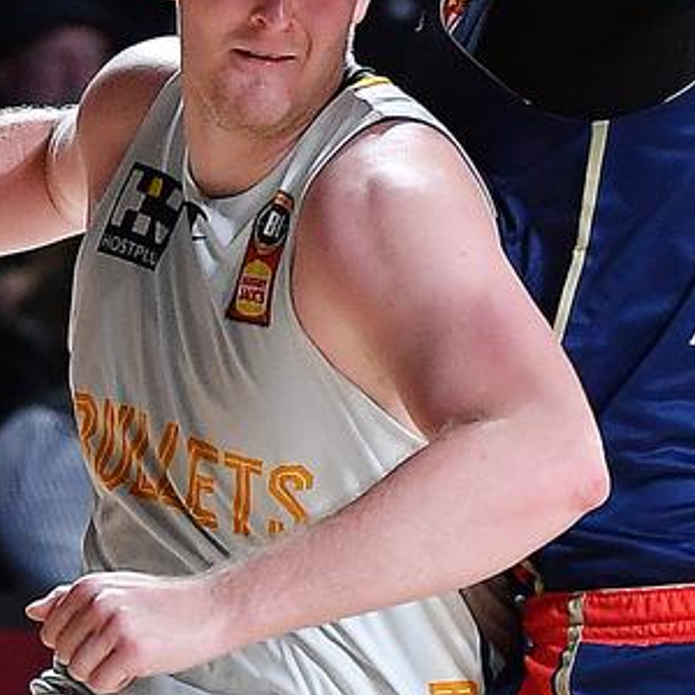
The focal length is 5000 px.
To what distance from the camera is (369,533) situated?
14.8 ft

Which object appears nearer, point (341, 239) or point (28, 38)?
point (341, 239)

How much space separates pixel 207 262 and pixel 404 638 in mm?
449

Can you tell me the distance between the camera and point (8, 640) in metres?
9.70

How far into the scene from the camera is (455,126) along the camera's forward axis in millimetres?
5332

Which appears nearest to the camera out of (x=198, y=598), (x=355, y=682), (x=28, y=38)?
(x=198, y=598)

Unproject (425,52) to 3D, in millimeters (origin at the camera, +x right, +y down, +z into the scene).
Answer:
(86, -326, 5518)

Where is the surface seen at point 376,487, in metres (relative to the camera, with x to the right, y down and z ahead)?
(0.03, 0.13, 4.56)

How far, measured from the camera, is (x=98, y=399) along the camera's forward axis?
5488 mm

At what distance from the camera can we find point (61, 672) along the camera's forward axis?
5595 mm

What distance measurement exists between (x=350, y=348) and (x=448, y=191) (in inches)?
9.3

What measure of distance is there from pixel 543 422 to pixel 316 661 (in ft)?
2.64

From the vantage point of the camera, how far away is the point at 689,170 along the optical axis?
5128 millimetres

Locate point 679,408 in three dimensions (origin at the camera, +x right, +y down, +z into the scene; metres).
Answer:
(0.34, 0.06, 5.13)

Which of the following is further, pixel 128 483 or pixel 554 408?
pixel 128 483

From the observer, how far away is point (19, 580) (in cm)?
1005

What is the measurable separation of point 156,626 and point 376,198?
0.68 meters

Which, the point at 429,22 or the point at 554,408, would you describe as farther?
the point at 429,22

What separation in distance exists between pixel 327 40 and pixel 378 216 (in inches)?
15.2

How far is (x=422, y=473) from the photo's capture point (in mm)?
4514

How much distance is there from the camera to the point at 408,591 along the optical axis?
4540mm

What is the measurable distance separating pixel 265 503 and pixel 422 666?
0.27 metres

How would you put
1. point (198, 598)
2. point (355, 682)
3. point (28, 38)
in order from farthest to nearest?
point (28, 38) → point (355, 682) → point (198, 598)
